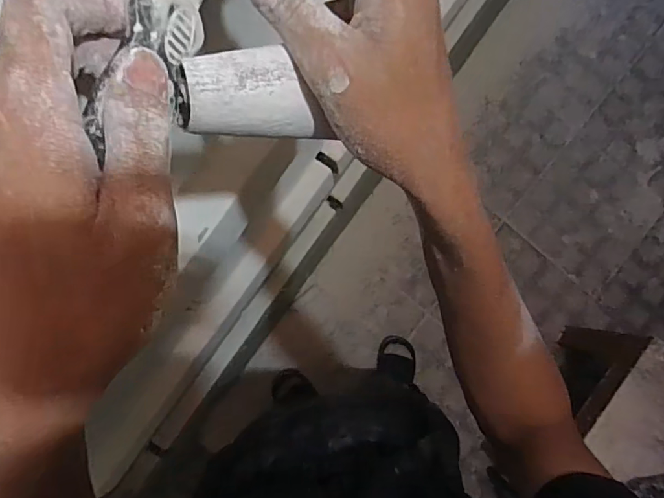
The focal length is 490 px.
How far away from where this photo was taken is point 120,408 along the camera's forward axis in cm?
65.3

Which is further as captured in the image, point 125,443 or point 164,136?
point 125,443

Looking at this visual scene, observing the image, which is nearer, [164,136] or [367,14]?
[164,136]

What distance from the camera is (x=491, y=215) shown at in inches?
61.43

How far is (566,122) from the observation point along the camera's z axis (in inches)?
60.82

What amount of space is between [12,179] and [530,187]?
1.577m

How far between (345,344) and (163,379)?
866mm

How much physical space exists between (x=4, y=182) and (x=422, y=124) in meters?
0.151

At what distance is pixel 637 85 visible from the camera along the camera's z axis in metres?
1.557

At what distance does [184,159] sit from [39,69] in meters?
0.308

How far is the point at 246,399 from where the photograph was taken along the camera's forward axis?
1426 mm

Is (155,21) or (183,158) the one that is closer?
(155,21)

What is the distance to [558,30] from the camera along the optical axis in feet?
5.188

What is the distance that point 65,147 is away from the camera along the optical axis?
0.154 metres

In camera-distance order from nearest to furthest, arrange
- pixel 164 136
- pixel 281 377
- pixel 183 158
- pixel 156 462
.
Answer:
pixel 164 136
pixel 183 158
pixel 156 462
pixel 281 377

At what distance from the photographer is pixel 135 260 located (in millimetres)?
161

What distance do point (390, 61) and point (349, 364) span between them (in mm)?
1364

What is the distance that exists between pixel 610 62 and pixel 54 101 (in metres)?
1.784

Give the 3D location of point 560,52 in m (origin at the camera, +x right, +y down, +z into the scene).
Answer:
(0.733, -0.619, 1.575)

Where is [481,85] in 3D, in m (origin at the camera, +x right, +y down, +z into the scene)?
(0.491, -0.521, 1.611)

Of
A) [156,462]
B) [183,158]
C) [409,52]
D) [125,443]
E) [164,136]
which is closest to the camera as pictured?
[164,136]

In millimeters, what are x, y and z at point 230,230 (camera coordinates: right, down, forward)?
(-97, -15, 495)

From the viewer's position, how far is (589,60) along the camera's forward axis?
1.553 meters
